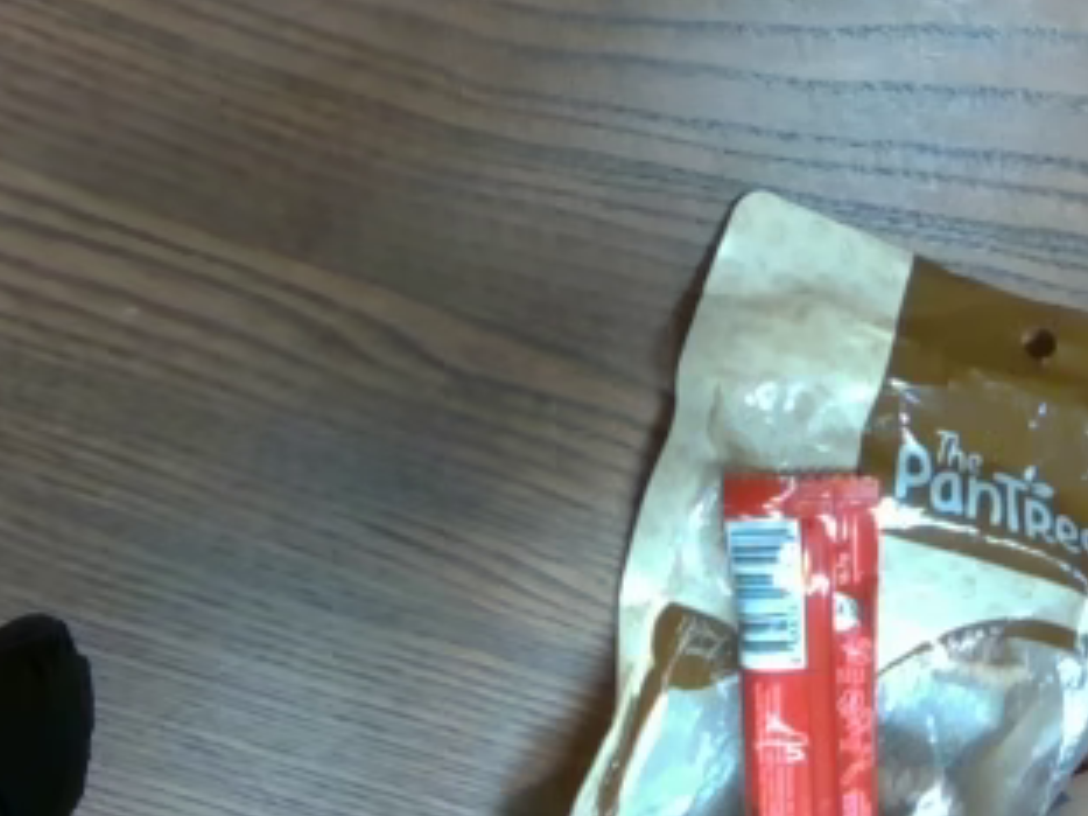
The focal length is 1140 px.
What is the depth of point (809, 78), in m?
0.26
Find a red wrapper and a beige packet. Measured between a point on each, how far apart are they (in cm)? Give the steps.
Red wrapper: pixel (795, 516), depth ≈ 24.4 cm
Beige packet: pixel (1082, 467), depth ≈ 25.8 cm
Gap across the image ≈ 6.7 cm
Depth gap = 25.8 - 24.4 = 1.4 cm
Distance = √(gap across the image² + depth gap²) = √(6.7² + 1.4²) = 6.8 cm
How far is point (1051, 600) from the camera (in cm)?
24.8
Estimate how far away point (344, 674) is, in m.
0.28
